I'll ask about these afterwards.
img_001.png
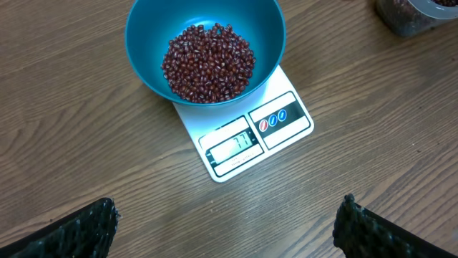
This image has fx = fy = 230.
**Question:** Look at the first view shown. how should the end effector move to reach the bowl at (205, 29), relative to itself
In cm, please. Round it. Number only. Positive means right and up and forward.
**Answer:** [-3, +6, +27]

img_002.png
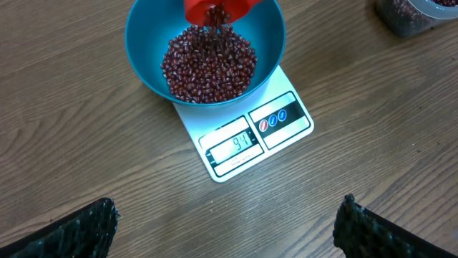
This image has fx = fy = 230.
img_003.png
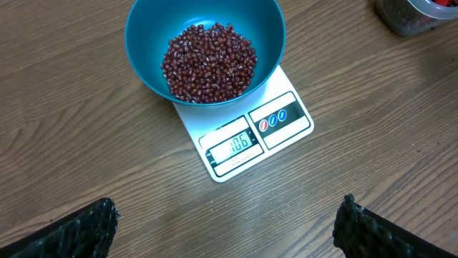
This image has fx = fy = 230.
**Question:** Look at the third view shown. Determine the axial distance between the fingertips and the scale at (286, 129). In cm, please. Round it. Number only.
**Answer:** 20

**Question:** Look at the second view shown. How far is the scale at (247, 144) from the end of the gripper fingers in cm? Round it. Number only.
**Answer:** 21

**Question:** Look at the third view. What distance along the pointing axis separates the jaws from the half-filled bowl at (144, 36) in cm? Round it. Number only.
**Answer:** 21

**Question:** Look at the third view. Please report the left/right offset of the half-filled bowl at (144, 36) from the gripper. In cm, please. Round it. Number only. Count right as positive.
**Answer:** -10

